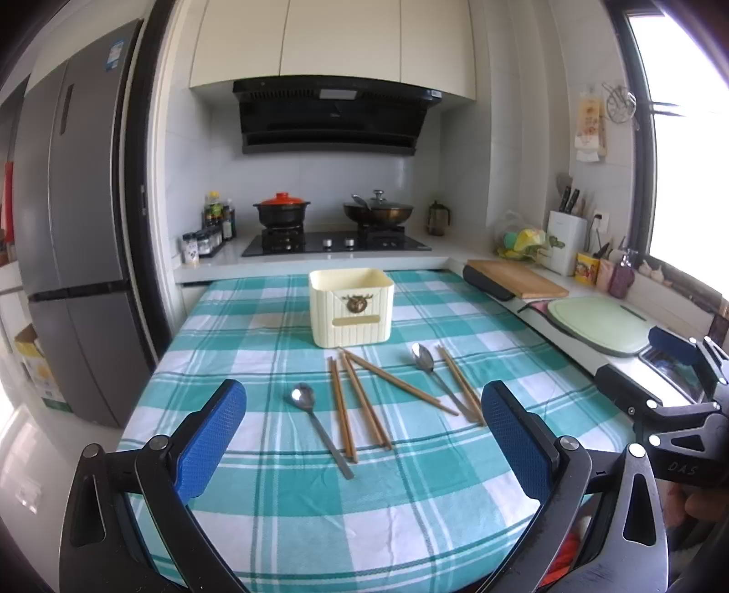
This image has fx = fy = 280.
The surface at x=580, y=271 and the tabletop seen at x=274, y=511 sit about 122 cm from each other.
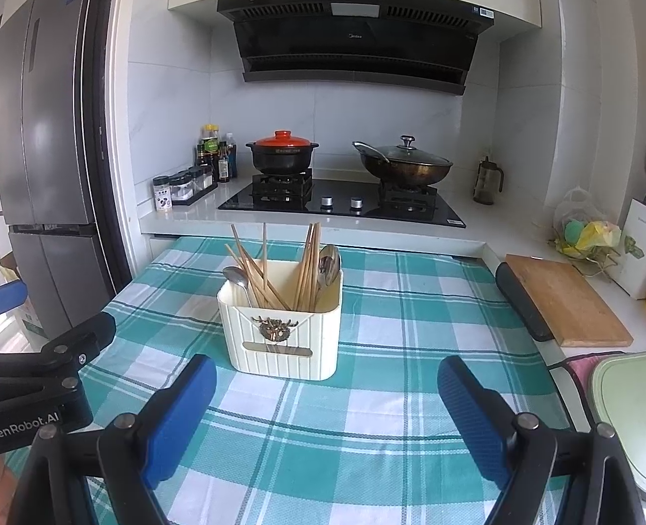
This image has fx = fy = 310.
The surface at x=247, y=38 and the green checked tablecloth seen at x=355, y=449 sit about 126 cm from each other.
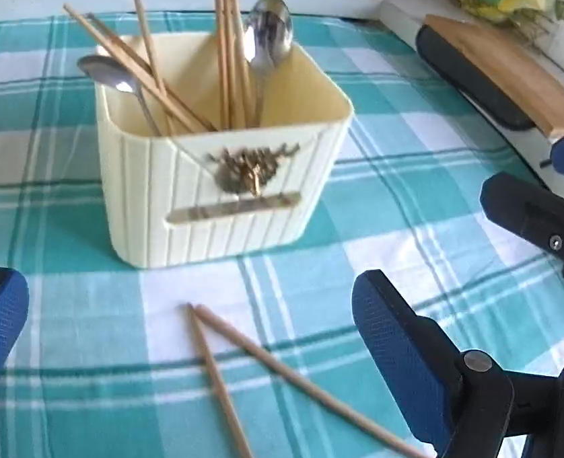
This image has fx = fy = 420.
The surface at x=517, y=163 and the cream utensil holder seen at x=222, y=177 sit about 48 cm from each other.
